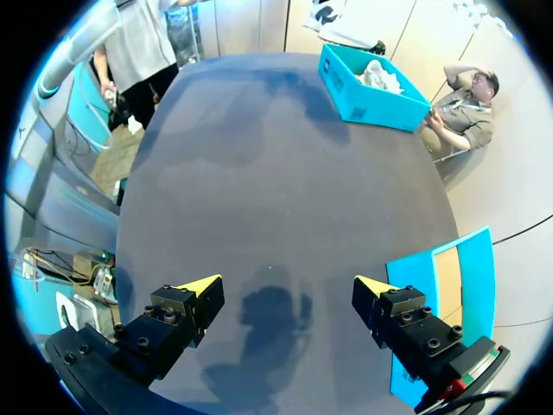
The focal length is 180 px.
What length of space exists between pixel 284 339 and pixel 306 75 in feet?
2.726

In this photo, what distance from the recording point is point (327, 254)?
0.346 metres

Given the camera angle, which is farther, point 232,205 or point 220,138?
point 220,138

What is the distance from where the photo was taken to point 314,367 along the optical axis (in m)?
0.262

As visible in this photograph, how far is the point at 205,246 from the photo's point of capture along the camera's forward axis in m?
0.329

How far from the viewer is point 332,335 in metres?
0.289

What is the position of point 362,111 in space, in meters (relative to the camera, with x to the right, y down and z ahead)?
(0.212, -0.293, 0.437)

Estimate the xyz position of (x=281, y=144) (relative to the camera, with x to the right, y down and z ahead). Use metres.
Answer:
(-0.019, -0.166, 0.426)

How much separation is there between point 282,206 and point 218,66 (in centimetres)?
75.0

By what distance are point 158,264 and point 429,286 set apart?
51.3 cm

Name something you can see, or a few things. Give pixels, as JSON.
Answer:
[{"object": "teal box", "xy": [441, 290]}]

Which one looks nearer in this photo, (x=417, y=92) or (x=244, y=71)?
(x=417, y=92)

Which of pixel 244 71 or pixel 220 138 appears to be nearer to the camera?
pixel 220 138

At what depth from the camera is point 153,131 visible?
1.388 feet

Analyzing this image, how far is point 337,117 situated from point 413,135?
31.1 centimetres

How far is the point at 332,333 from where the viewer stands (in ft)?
0.956

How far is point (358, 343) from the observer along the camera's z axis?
284 millimetres

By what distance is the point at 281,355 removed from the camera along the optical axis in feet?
0.883
